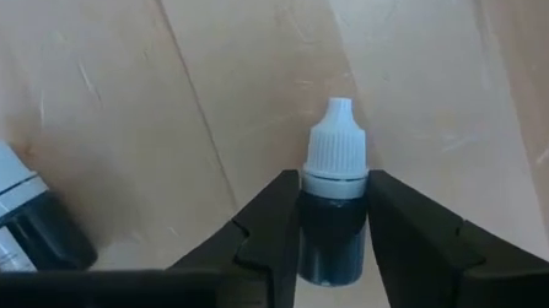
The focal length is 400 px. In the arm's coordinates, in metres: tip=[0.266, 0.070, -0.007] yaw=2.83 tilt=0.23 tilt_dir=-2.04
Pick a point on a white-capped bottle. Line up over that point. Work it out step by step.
White-capped bottle: pixel (333, 188)
Where the gripper would land: (333, 183)
Offset right in the image ≈ -0.002 m
Offset up in the image ≈ 0.003 m
Image right, in the arm's axes = (cos(yaw), sin(yaw)) = (cos(2.83), sin(2.83)) = (-0.952, 0.307)
Image up, in the arm's axes = (-sin(yaw), cos(yaw)) = (-0.307, -0.952)
Move = offset right × image right + offset up × image up = -0.002 × (-0.952, 0.307) + 0.003 × (-0.307, -0.952) = (0.001, -0.003) m
Target = tip + move = (0.266, 0.070) + (0.001, -0.003) = (0.267, 0.067) m
Length of the move = √(0.001² + (-0.003)²) = 0.003 m
Lined up already (within 0.02 m)? 0.003 < 0.02, so yes
